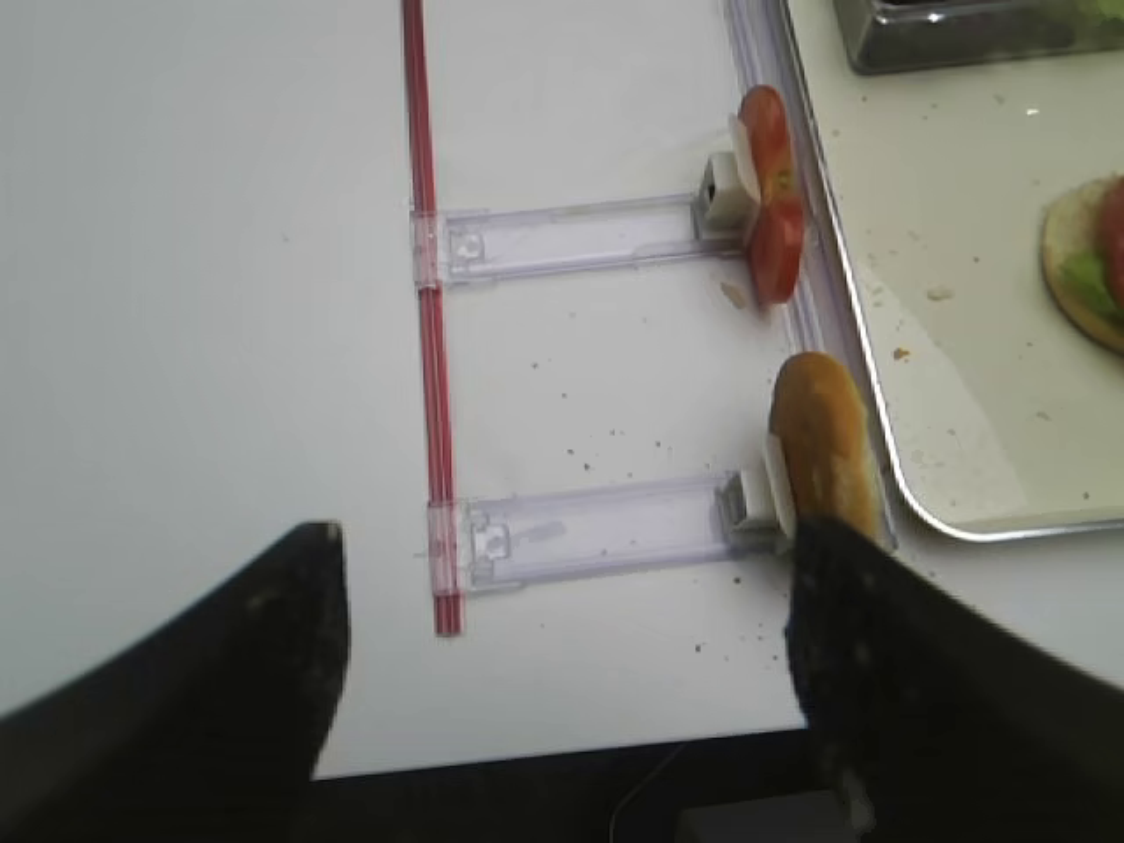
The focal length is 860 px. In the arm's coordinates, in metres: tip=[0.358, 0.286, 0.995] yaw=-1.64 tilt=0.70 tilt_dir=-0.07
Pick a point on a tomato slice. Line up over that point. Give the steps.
Tomato slice: at (775, 246)
Going straight down, the gripper lands at: (560, 639)
Offset right in the picture ≈ 0.087 m
Offset up in the picture ≈ 0.149 m
Picture right, in the arm's axes = (cos(yaw), sin(yaw)) = (cos(-1.64), sin(-1.64)) = (-0.069, -0.998)
Picture up, in the arm's axes = (-sin(yaw), cos(yaw)) = (0.998, -0.069)
Move = offset right × picture right + offset up × picture up = 0.087 × (-0.069, -0.998) + 0.149 × (0.998, -0.069) = (0.143, -0.097) m
Goal = tip + move = (0.358, 0.286) + (0.143, -0.097) = (0.501, 0.189) m
Length of the move = √(0.143² + (-0.097)²) = 0.173 m
Lined up already (within 0.02 m)? 0.173 ≥ 0.02, so no
